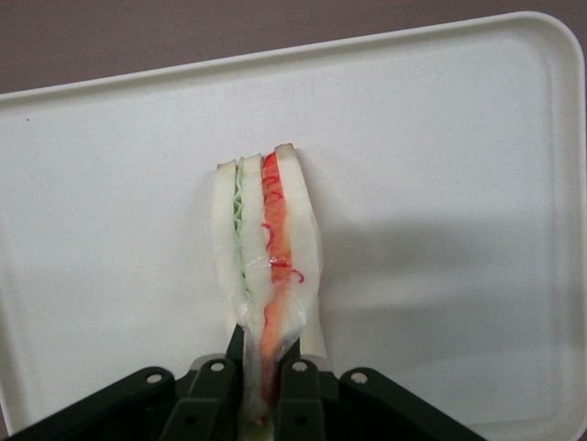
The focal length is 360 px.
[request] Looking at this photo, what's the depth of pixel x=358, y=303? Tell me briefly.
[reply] 0.228 meters.
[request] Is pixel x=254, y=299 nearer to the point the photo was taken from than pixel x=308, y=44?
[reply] Yep
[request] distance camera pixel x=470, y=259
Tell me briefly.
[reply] About 0.221 meters from the camera.
